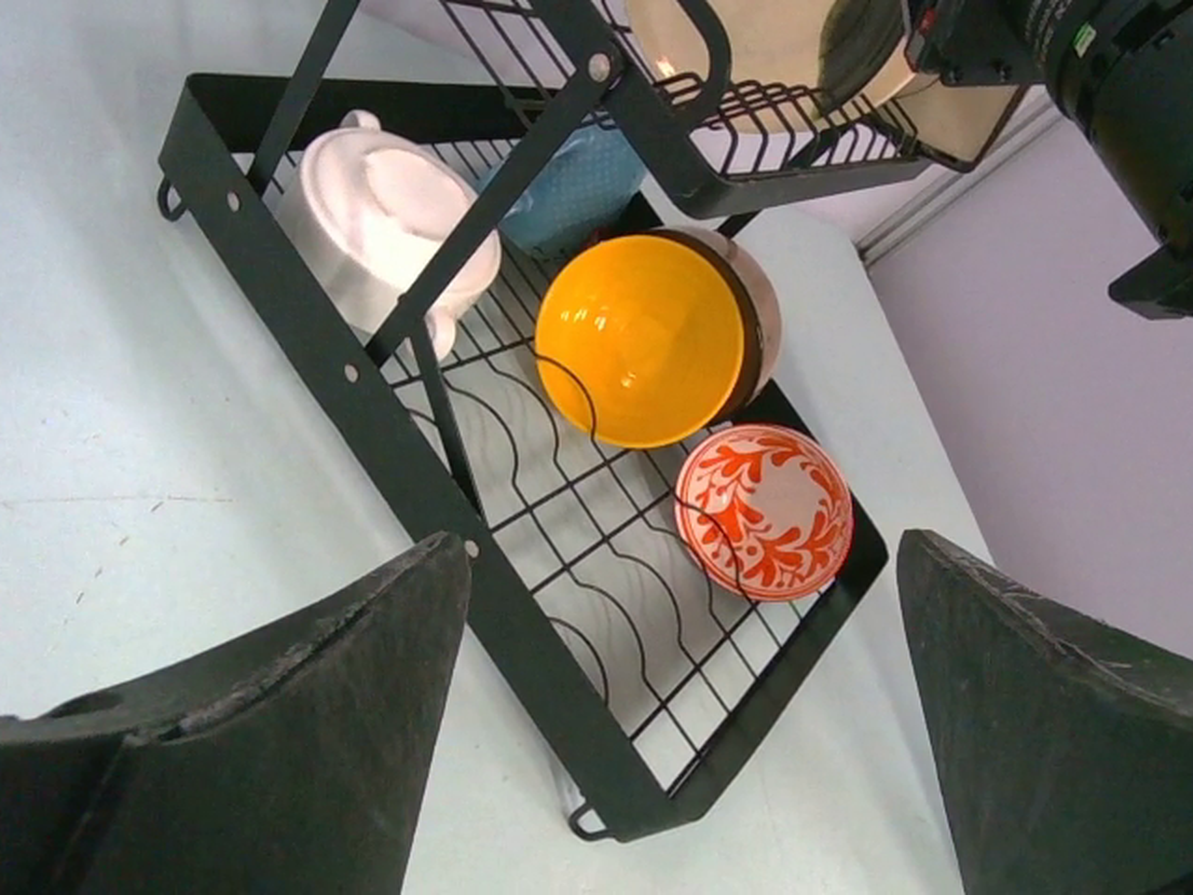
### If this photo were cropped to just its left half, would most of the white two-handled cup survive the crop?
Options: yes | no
yes

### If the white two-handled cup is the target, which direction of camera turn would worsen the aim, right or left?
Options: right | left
right

